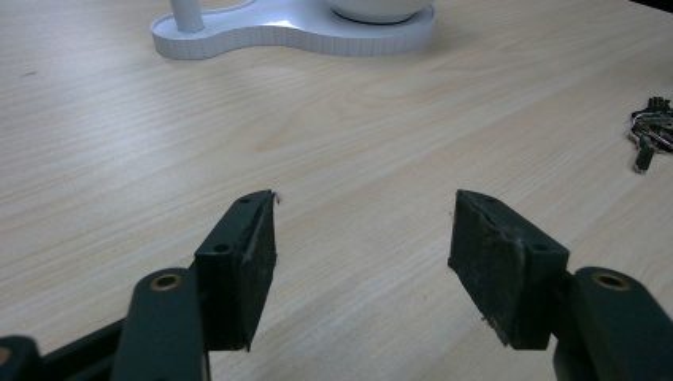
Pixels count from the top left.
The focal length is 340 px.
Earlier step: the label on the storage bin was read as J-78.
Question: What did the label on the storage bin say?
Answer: J-78

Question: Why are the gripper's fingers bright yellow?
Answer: The gripper's fingers are black, not bright yellow.

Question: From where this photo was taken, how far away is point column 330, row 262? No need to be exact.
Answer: By my estimate, point column 330, row 262 is 14 centimetres from the camera.

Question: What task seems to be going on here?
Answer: It isn't clear, as the open gripper is over a bare part of the table and isn't holding anything.

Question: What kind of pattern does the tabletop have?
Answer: Light wood grain

